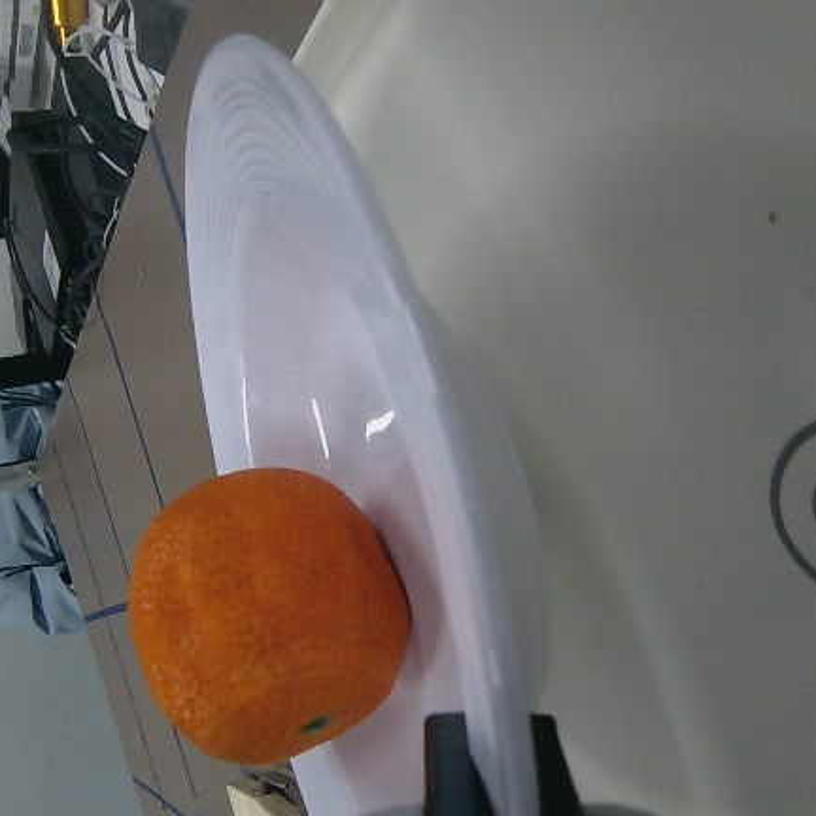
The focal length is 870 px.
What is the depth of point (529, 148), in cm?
20.8
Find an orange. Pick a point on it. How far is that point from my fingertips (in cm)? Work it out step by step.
Where the fingertips would meet: at (491, 775), depth ≈ 16.0 cm
Orange: at (267, 603), depth ≈ 16.8 cm
Forward = object depth - fingertip depth = 16.8 - 16.0 = 0.8 cm
Right of the fingertips ≈ -4.3 cm
Down from the fingertips ≈ -3.0 cm
Straight-line distance = sqrt(forward^2 + right^2 + down^2) = sqrt(0.8^2 + (-4.3)^2 + (-3.0)^2) = 5.3 cm
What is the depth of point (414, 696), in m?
0.202
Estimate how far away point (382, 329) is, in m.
0.115
